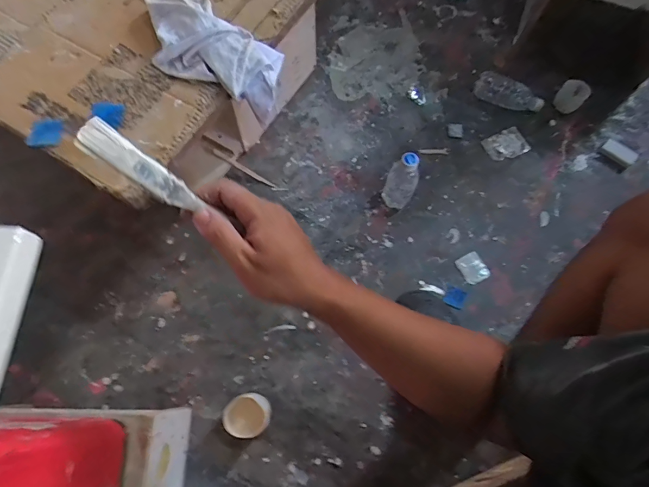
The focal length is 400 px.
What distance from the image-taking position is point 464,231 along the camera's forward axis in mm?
875

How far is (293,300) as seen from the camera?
35.1 centimetres

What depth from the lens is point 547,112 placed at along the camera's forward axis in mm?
935

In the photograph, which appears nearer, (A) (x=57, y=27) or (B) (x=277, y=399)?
(A) (x=57, y=27)

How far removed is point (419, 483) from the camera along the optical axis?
694 mm

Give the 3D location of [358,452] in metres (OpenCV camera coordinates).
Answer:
(0.061, 0.377, 0.714)

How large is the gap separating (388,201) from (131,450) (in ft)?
2.117

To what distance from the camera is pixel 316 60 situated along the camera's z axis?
992 millimetres

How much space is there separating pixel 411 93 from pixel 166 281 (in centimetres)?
71.4

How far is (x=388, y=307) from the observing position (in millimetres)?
395

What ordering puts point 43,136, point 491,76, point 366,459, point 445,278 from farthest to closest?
point 491,76, point 445,278, point 366,459, point 43,136

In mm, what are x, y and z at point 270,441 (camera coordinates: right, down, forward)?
(-97, 358, 717)

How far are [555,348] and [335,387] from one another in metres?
0.457

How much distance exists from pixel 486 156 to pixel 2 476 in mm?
979

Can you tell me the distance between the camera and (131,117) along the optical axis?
0.475 m

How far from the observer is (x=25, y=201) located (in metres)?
0.860

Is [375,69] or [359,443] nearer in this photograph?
[359,443]

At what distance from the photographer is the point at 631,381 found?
0.261 metres

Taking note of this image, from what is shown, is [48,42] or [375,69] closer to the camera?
[48,42]

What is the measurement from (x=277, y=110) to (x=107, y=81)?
1.663 ft

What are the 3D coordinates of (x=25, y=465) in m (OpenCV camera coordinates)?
(-0.262, 0.195, 0.347)

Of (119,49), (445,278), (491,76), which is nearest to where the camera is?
(119,49)

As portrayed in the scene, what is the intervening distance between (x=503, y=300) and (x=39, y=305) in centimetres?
93.0
